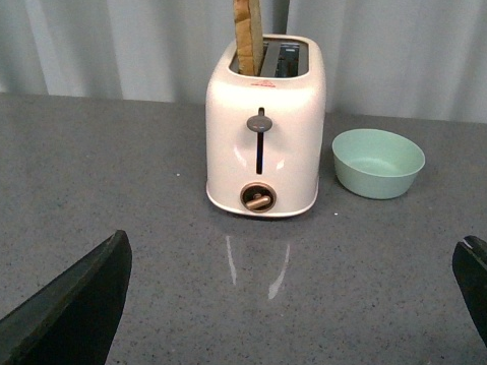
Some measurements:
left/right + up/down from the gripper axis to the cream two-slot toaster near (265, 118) It's 4mm to the right and 88mm down.
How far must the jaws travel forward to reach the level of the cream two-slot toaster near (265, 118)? About 279mm along the axis.
